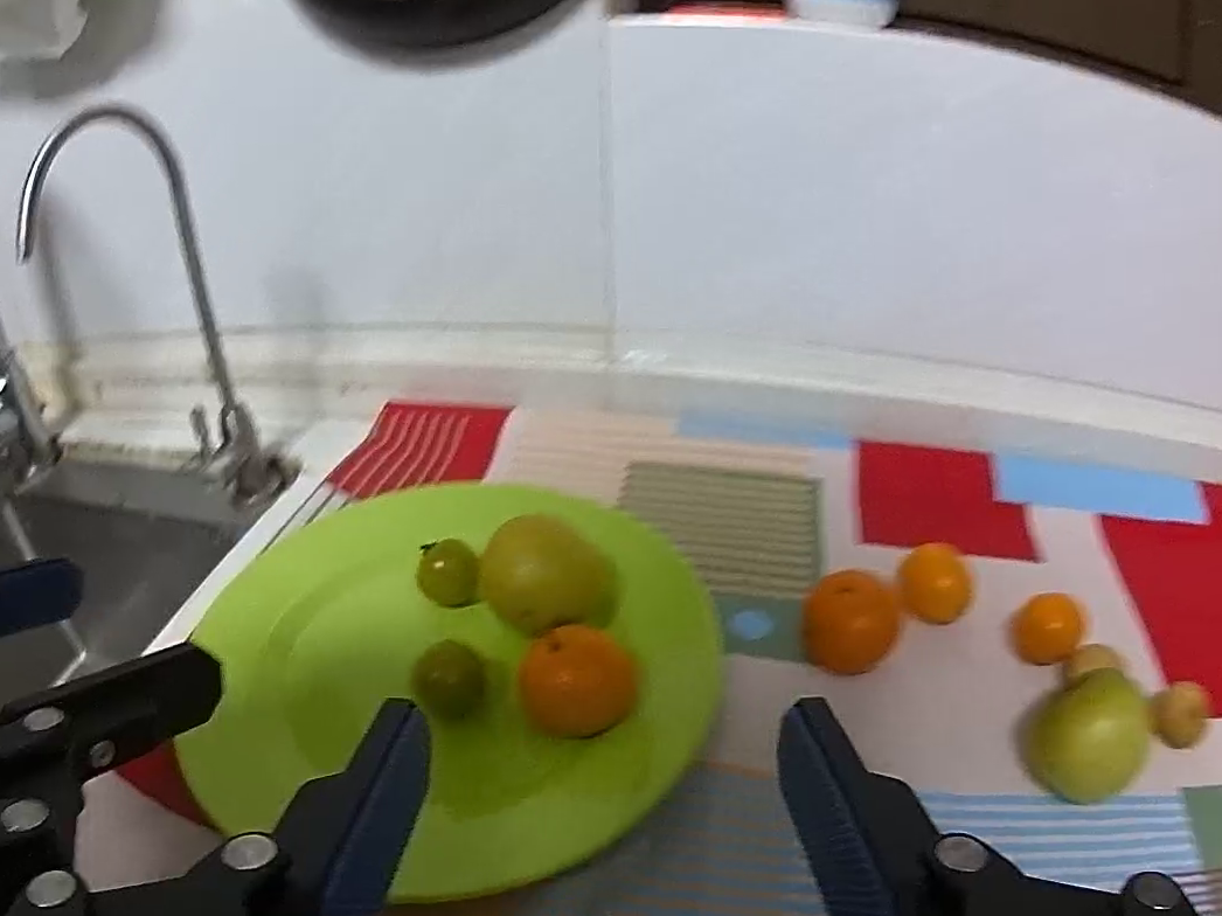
> Can the hand, opened 2 cm, get around the orange at (577, 680)? Format: JSON
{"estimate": false}
> how far away is the yellowish small fruit at (1180, 712) from the camera in this shot
[cm] Format: JSON
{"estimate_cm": 21.8}
